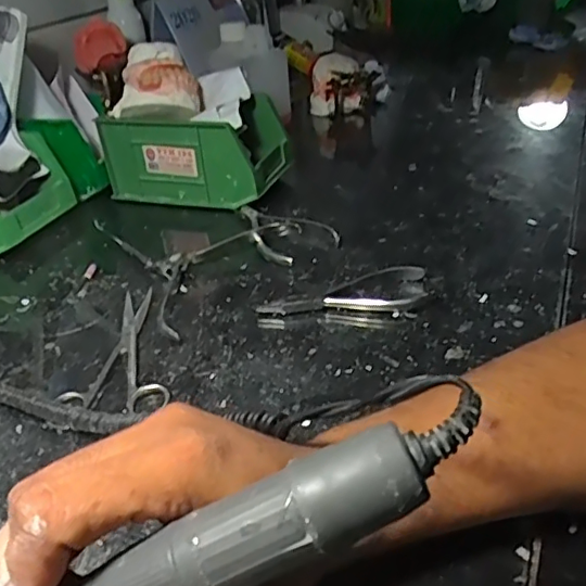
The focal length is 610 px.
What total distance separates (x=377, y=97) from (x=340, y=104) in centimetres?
8.0

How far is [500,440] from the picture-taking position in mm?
253

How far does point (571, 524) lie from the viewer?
0.278m

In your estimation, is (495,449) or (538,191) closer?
(495,449)

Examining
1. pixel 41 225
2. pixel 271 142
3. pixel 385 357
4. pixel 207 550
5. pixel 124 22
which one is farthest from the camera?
pixel 124 22

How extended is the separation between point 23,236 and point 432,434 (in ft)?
1.551

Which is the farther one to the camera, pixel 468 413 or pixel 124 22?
pixel 124 22

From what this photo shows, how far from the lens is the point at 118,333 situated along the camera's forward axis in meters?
0.433

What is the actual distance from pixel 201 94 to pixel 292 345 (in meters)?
0.338

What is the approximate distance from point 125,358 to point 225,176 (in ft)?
0.804

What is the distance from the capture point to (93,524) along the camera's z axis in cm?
17.7

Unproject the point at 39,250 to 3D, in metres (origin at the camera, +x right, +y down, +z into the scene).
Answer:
(-0.231, -0.039, 0.560)

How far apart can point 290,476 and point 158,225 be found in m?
0.504

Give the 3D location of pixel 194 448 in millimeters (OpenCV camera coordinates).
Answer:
(-31, 49, 195)

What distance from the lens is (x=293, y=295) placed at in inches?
17.58

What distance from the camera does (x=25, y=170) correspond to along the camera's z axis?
0.556 m

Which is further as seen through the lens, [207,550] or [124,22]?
[124,22]

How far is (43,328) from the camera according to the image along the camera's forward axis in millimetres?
454

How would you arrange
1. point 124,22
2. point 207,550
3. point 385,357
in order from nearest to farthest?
1. point 207,550
2. point 385,357
3. point 124,22

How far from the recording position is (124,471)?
0.606ft

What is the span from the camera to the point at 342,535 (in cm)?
17.0

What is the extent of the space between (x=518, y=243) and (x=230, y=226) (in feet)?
0.884

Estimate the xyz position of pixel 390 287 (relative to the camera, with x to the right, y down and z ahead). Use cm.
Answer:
(7.4, -0.5, 46.7)
